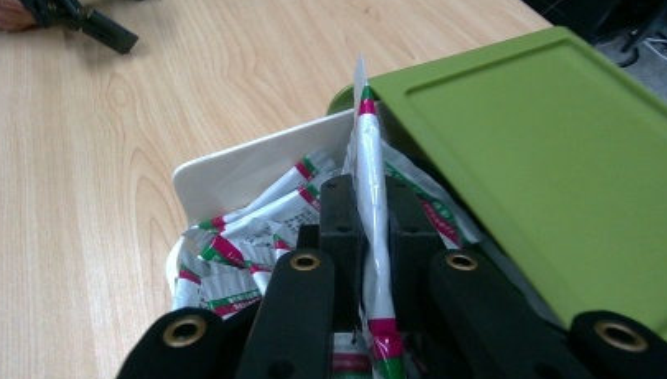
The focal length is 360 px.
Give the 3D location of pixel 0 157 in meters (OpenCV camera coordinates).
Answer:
(-0.254, -0.025, 0.267)

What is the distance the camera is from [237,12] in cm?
39.9

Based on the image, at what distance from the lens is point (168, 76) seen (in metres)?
0.33

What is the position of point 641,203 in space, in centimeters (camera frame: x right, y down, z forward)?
(11.7, 0.5, 13.7)

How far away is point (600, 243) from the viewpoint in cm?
12.5

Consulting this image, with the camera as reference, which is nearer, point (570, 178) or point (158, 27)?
point (570, 178)

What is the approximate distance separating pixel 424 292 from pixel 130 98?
326 millimetres

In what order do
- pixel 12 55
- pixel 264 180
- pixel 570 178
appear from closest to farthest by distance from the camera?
pixel 570 178 < pixel 264 180 < pixel 12 55

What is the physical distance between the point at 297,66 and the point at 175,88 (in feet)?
0.38

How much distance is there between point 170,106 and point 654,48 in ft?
6.42

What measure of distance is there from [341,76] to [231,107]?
11.2 centimetres

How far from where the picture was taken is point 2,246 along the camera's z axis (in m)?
0.23

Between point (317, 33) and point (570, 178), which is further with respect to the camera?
point (317, 33)

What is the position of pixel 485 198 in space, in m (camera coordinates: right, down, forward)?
(0.054, 0.003, 0.128)

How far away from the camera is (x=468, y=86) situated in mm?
163

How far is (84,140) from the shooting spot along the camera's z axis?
0.28m

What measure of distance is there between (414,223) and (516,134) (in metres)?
0.10

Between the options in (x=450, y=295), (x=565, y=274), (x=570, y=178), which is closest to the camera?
(x=450, y=295)

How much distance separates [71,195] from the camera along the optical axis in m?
0.26

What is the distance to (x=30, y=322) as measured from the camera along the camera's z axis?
20.7 cm

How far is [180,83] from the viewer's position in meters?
0.33

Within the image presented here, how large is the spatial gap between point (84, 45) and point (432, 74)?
0.36m

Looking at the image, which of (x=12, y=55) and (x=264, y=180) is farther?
(x=12, y=55)
